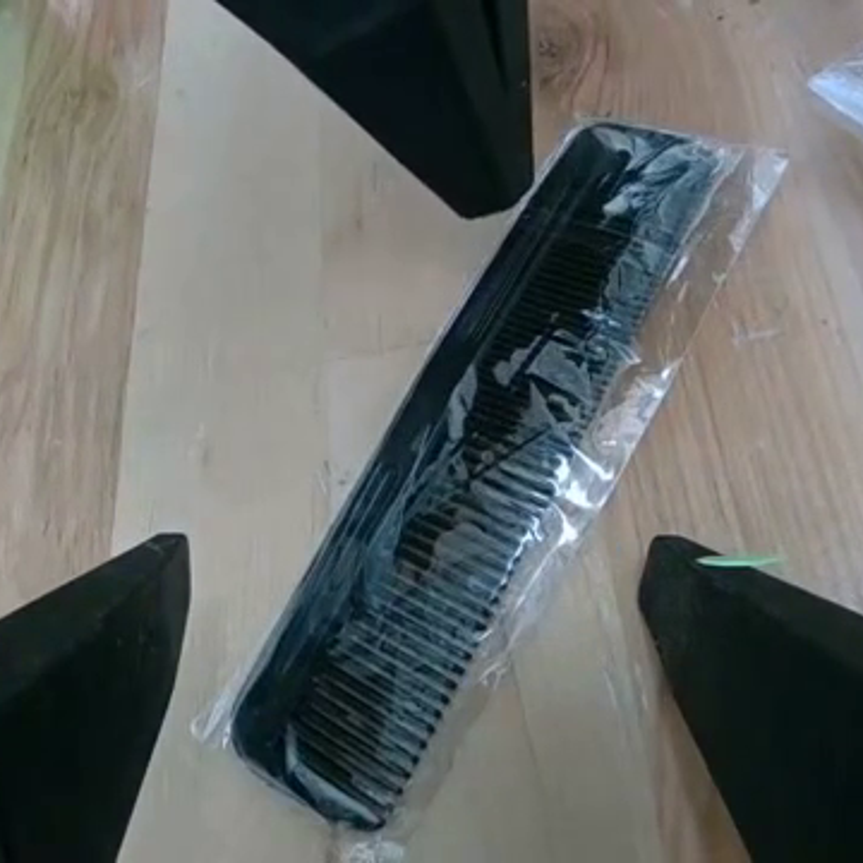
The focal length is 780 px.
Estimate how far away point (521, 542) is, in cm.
11.9
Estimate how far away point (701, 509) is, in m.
0.11
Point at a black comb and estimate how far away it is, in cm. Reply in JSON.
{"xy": [387, 622], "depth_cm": 12.1}
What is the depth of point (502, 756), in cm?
10.9
